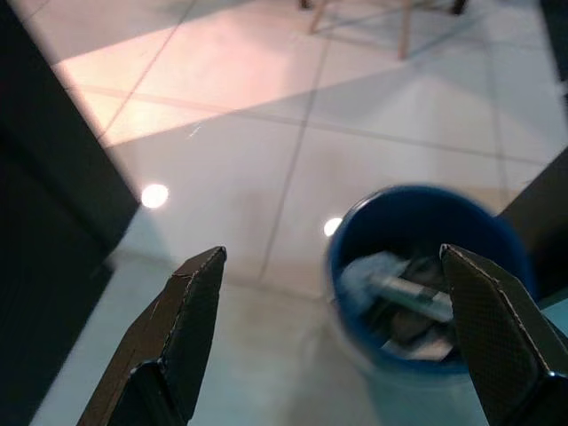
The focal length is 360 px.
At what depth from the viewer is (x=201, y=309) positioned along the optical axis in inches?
3.43

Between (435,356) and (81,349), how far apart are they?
2.084 ft

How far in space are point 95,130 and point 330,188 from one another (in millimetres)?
522

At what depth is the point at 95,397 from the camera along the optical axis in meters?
0.062

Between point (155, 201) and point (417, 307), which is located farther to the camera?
point (155, 201)

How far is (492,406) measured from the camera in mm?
79

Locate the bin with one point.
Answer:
(426, 198)

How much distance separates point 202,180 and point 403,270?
1.735 feet

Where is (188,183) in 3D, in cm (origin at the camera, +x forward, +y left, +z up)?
(87.6, 24.6, 6.8)

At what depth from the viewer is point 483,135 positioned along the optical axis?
3.167 ft

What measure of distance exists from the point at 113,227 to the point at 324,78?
0.732m

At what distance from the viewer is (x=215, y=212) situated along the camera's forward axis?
83.6cm

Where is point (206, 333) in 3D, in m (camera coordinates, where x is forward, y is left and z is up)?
(0.091, 0.021, -0.031)

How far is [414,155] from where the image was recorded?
0.926 m

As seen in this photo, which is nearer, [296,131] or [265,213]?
[265,213]

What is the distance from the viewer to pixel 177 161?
90.9cm

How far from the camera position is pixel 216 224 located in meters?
0.822

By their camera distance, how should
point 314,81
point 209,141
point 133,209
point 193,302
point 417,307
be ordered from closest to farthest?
point 193,302 < point 417,307 < point 133,209 < point 209,141 < point 314,81
